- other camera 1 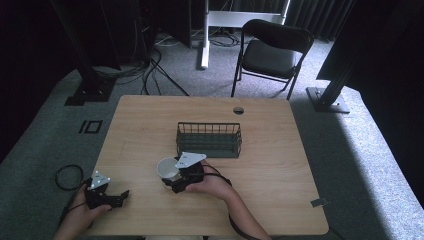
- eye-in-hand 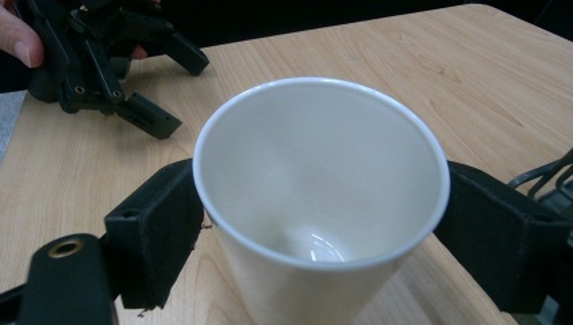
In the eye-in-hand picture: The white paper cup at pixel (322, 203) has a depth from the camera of 14.4 centimeters.
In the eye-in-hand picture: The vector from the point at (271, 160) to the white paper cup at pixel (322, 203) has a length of 4.0 centimeters.
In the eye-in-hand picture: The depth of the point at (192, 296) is 15.5 centimeters.
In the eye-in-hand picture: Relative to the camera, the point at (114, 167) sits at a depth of 21.6 centimeters.
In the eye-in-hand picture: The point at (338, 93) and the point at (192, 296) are 12.8 centimeters apart.
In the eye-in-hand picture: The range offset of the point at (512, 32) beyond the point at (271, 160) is 25.6 centimeters.
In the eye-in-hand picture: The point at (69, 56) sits 18.6 centimeters from the camera.
